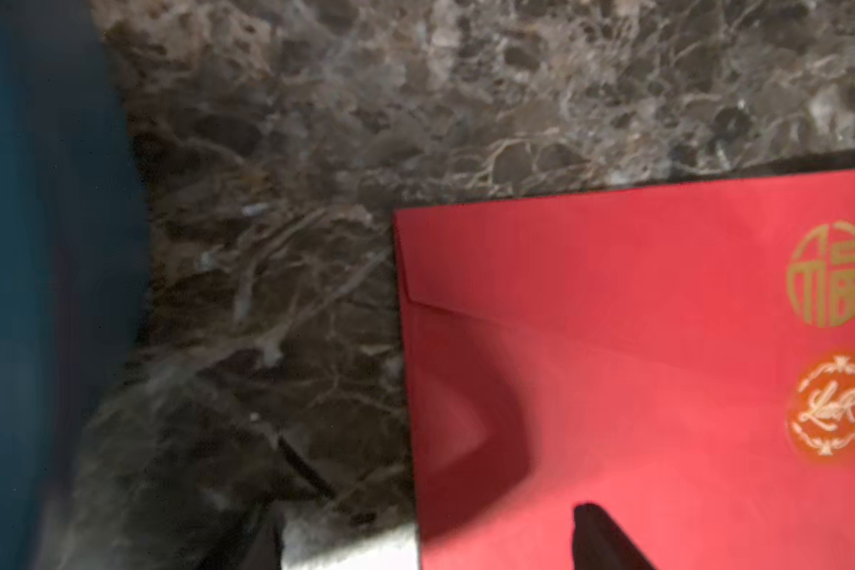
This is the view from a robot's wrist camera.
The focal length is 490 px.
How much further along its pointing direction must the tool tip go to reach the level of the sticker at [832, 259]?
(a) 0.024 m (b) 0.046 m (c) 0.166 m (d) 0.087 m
b
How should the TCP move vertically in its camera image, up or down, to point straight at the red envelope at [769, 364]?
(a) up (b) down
a
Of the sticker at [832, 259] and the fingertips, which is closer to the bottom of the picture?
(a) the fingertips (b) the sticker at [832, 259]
a
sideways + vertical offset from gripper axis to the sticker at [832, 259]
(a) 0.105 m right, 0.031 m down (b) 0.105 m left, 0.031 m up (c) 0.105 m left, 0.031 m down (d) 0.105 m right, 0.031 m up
d
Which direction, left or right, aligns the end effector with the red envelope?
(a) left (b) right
b
